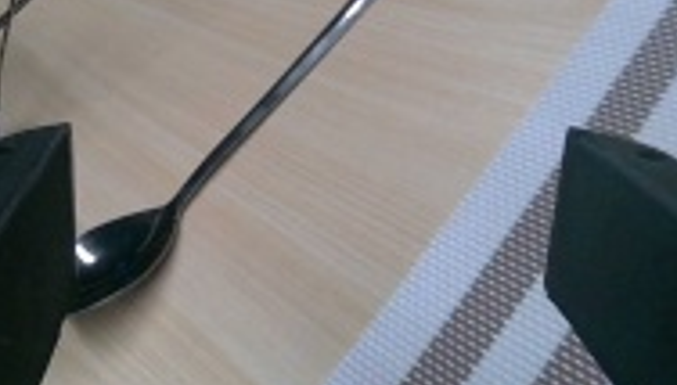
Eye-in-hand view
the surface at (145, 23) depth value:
29.6 cm
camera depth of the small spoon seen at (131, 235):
22.1 cm
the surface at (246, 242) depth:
21.2 cm
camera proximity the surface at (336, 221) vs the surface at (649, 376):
the surface at (649, 376)
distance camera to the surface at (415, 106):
21.4 cm
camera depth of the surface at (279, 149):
22.6 cm
